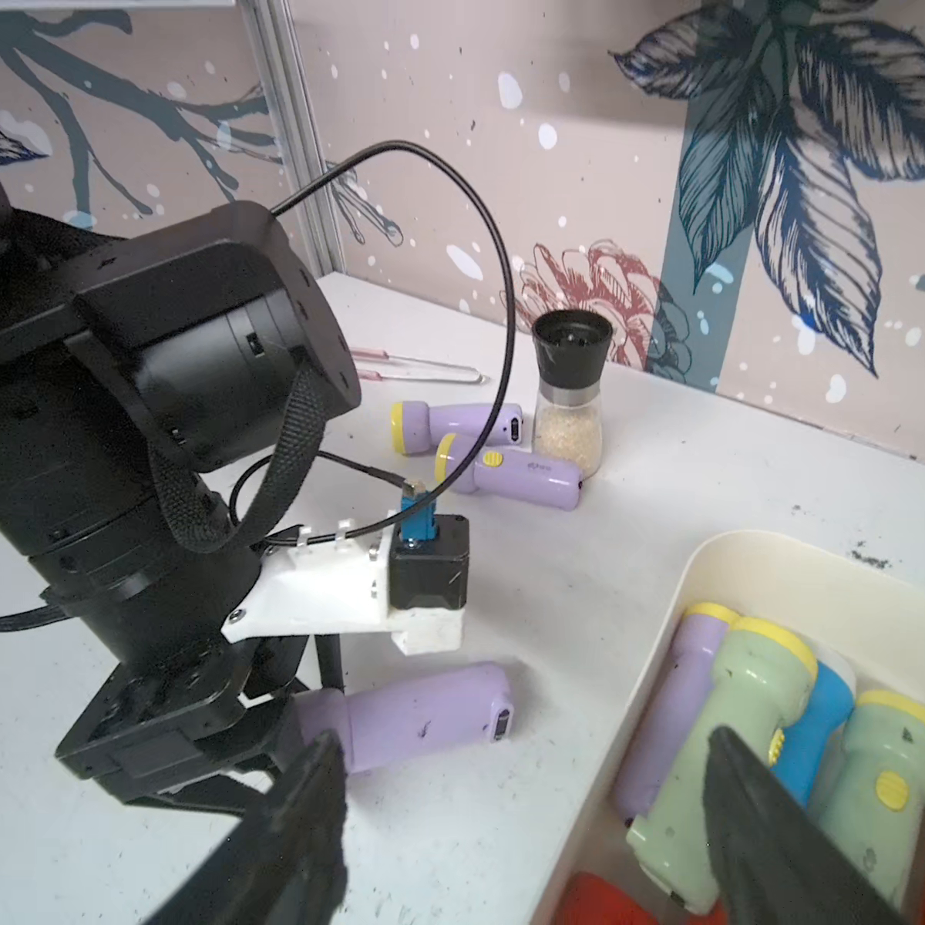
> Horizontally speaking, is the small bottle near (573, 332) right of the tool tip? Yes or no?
Yes
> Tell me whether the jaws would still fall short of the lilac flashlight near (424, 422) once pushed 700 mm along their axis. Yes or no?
No
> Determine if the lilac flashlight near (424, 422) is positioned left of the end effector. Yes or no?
Yes
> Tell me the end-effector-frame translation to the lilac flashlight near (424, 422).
95 mm to the left, 94 mm down, 369 mm forward
